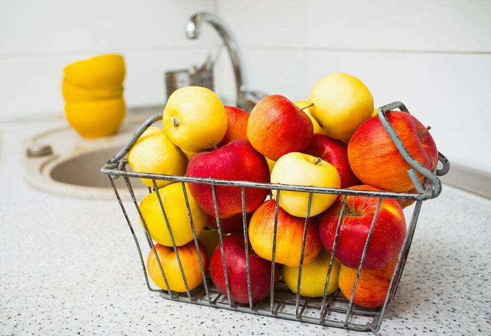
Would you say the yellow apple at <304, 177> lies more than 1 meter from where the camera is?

No

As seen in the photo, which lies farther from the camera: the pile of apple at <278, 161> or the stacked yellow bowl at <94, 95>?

Between the pile of apple at <278, 161> and the stacked yellow bowl at <94, 95>, the one lying at greater depth is the stacked yellow bowl.

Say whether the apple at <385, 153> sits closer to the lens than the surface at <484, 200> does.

Yes

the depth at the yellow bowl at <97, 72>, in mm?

Measured from the camera, the yellow bowl at <97, 72> is 1236 millimeters away.

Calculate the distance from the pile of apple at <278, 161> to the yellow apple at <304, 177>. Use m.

The Euclidean distance from the pile of apple at <278, 161> to the yellow apple at <304, 177> measures 0.035 meters.

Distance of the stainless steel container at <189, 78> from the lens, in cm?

From the lens, the stainless steel container at <189, 78> is about 129.4 centimeters away.

